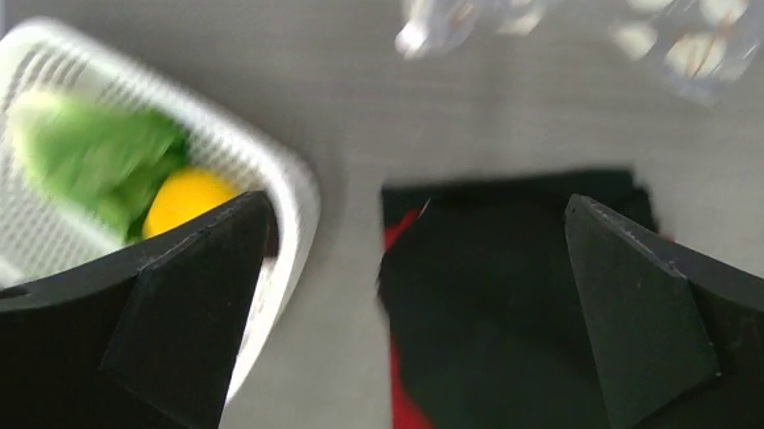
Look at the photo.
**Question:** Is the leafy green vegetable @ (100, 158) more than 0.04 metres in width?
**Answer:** yes

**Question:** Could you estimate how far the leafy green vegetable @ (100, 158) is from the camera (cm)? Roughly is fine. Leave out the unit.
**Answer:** 43

